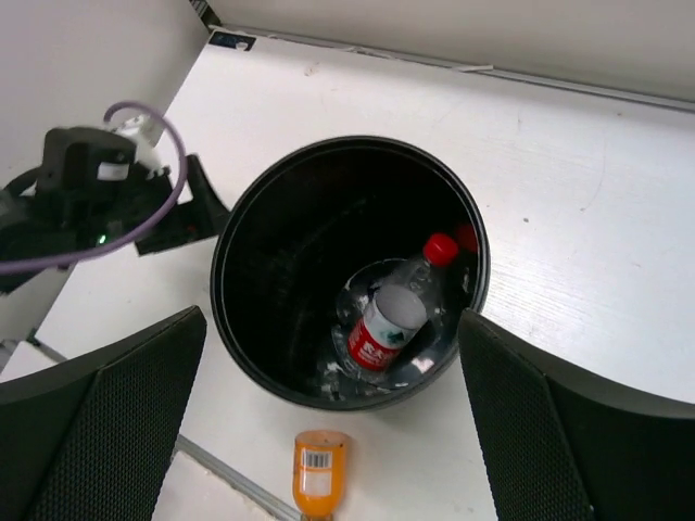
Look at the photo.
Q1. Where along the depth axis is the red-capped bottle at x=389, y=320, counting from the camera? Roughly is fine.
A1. About 18 inches

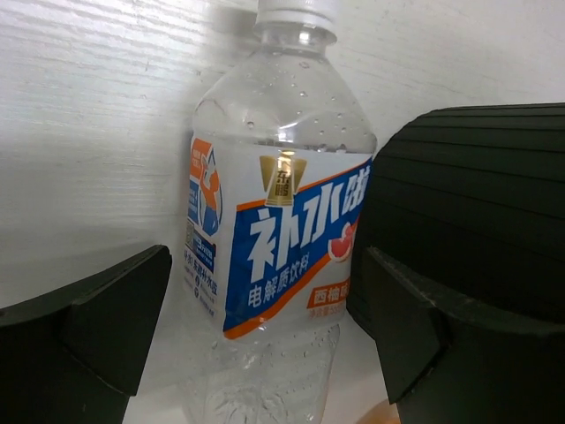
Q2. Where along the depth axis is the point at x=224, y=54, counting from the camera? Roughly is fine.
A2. About 6 inches

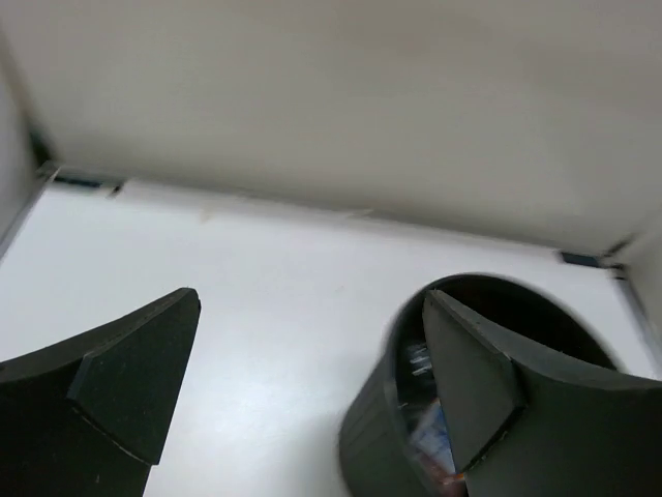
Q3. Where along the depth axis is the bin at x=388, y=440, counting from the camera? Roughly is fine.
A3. About 13 inches

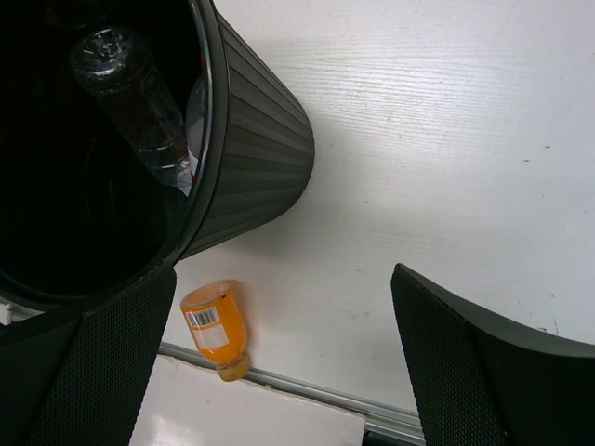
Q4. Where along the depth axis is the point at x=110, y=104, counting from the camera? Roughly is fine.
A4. About 12 inches

